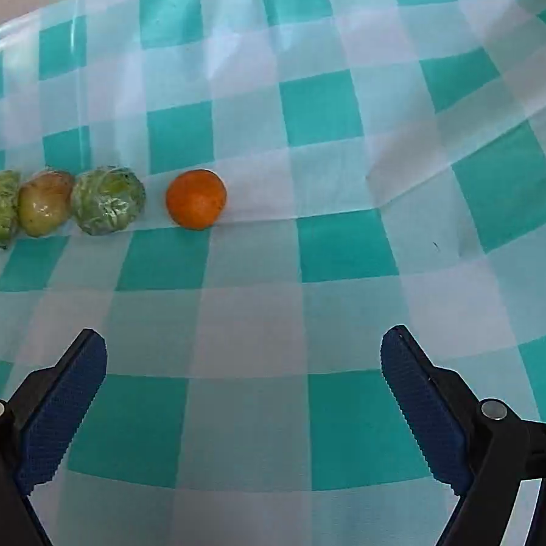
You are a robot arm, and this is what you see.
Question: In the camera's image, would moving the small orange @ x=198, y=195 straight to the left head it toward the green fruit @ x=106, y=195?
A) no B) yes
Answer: B) yes

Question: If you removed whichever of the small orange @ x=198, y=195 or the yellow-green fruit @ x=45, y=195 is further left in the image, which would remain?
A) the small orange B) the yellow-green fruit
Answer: A) the small orange

